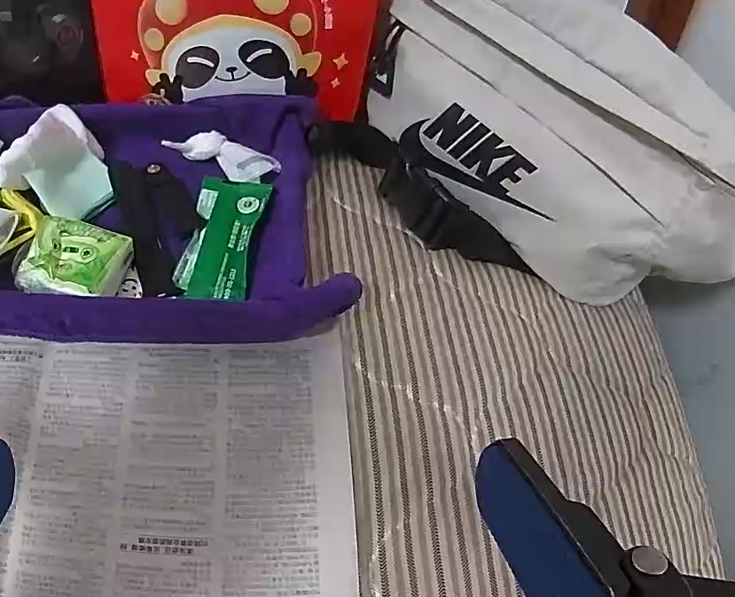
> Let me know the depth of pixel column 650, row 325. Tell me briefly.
From the viewpoint of this photo, pixel column 650, row 325 is 17.1 in away.
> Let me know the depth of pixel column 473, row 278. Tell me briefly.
From the viewpoint of this photo, pixel column 473, row 278 is 16.7 in away.
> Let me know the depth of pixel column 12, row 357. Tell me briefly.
From the viewpoint of this photo, pixel column 12, row 357 is 11.9 in away.
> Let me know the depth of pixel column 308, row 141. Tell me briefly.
From the viewpoint of this photo, pixel column 308, row 141 is 17.5 in away.
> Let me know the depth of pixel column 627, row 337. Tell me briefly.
From the viewpoint of this photo, pixel column 627, row 337 is 16.6 in away.
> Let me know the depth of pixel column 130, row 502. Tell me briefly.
From the viewpoint of this photo, pixel column 130, row 502 is 10.7 in away.
